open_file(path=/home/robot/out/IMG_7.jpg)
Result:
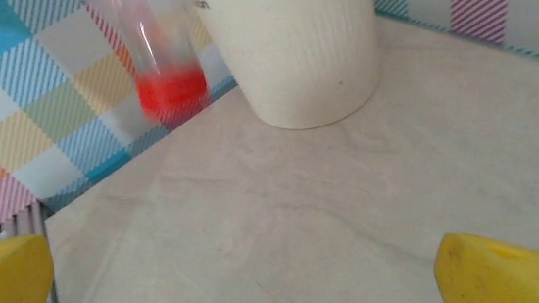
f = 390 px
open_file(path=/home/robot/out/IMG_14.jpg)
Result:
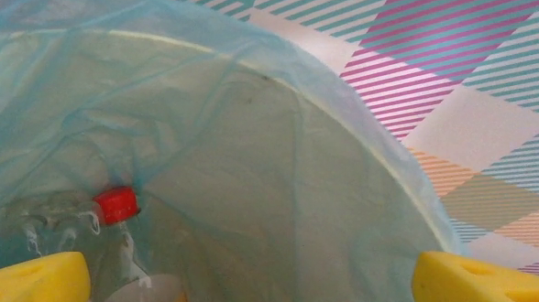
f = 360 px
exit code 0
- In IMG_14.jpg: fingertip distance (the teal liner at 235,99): 10.5 cm
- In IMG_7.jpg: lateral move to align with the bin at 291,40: 6.2 cm right
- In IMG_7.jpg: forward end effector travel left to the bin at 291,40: 38.8 cm
